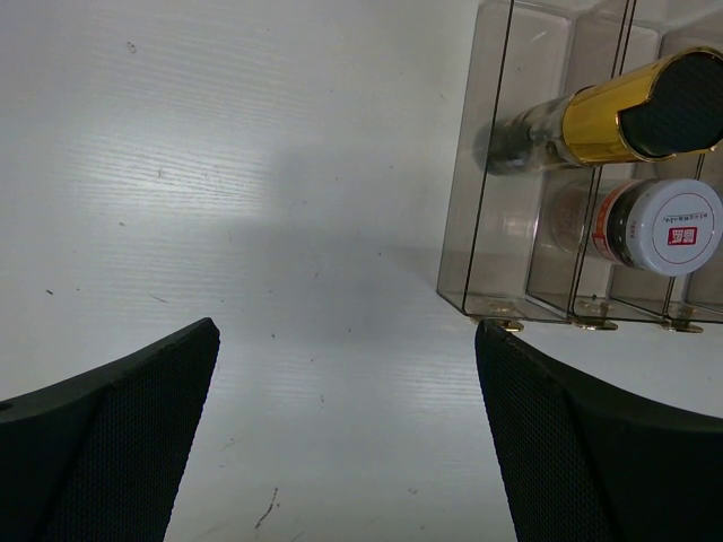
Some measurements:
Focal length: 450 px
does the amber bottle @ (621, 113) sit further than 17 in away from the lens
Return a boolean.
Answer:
false
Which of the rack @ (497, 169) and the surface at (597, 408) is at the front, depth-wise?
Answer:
the surface at (597, 408)
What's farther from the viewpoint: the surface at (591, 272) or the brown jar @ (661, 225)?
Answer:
the surface at (591, 272)
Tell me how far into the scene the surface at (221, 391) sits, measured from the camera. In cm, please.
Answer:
34.0 cm
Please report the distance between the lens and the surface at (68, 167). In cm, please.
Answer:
29.3 cm
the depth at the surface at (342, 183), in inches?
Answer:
12.9 in
